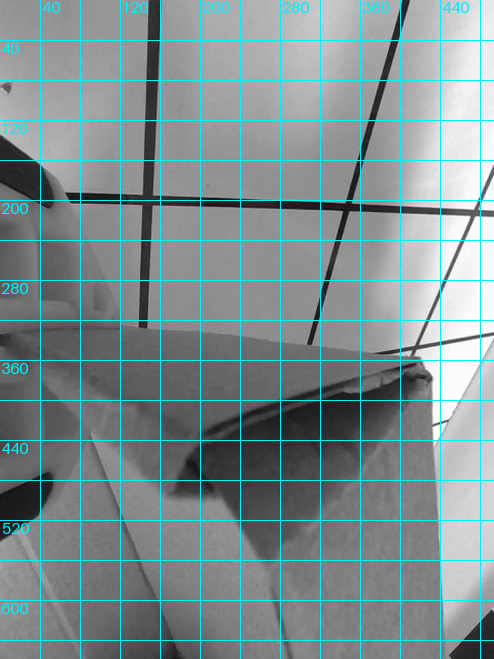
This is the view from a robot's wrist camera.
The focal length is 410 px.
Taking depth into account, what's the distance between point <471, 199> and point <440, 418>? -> 8.7 inches.
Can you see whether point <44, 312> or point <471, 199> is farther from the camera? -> Point <471, 199>.
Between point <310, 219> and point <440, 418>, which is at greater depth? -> Point <440, 418>.
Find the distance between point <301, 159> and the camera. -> 7.0 inches.
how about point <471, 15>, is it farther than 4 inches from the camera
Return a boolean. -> True
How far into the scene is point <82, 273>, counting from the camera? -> 2.9 inches.
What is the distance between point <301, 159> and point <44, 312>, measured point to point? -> 5.8 inches.
